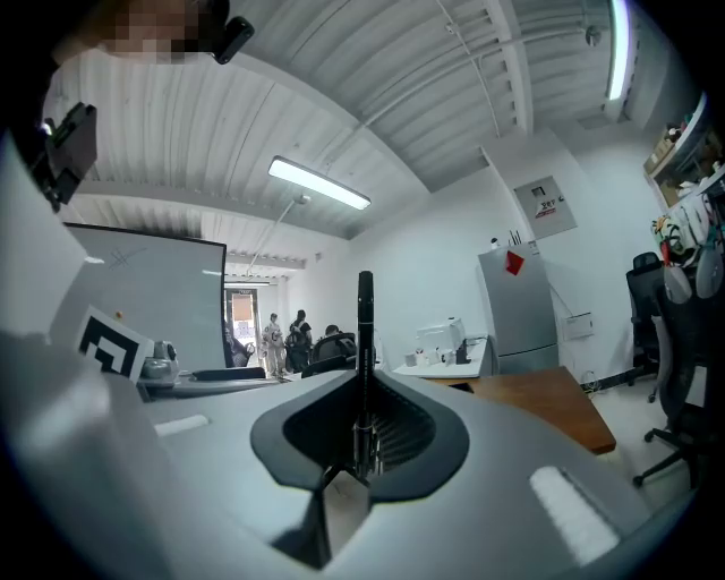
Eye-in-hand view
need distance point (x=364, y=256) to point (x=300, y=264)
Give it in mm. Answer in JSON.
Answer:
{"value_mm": 2202}
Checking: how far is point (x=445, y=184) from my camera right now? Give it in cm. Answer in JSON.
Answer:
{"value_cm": 194.3}
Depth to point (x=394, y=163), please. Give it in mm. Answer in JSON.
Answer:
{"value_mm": 1548}
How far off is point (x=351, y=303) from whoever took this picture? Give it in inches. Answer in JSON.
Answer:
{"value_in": 120.5}
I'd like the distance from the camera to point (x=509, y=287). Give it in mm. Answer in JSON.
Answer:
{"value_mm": 1064}
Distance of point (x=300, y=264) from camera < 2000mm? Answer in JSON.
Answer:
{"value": false}
